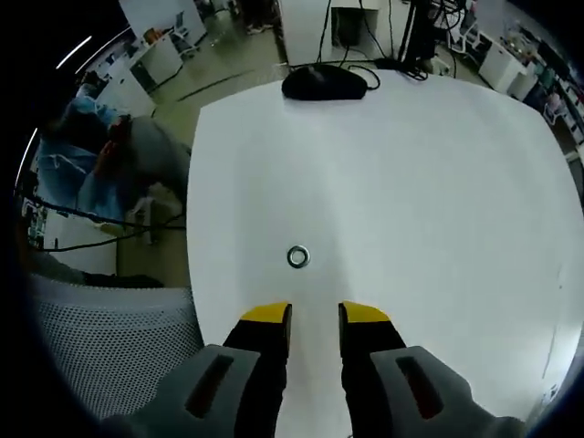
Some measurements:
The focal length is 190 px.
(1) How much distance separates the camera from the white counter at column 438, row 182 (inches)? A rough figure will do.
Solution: Around 7 inches
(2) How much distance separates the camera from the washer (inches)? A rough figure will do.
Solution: Around 7 inches
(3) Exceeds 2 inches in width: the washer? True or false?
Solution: False
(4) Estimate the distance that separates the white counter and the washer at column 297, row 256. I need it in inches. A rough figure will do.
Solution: Around 7 inches
